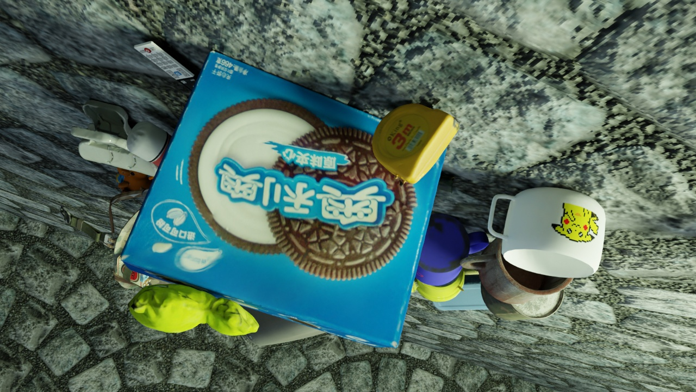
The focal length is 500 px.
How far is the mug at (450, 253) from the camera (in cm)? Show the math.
Endpoints: (453, 216), (435, 286)
Actual span ≈ 9.8 cm
Apparent span = √((453 − 435)² + (286 − 216)²) = 72 px
Depth = focal length × actual span / apparent span = 500 × 9.8 / 72 = 68.1 cm
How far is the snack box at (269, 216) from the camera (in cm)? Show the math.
Endpoints: (160, 165), (426, 235)
Actual span ≈ 24.6 cm
Apparent span = √((426 − 160)² + (235 − 165)²) = 275 px
Depth = focal length × actual span / apparent span = 500 × 24.6 / 275 = 44.7 cm
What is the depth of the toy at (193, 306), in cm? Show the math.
Endpoints: (129, 311), (253, 317)
Actual span ≈ 9.6 cm
Apparent span = √((253 − 129)² + (317 − 311)²) = 124 px
Depth = focal length × actual span / apparent span = 500 × 9.6 / 124 = 38.7 cm
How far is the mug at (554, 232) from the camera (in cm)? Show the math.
Endpoints: (487, 228), (605, 228)
Actual span ≈ 12.0 cm
Apparent span = 605 − 487 = 118 px
Depth = focal length × actual span / apparent span = 500 × 12.0 / 118 = 50.8 cm
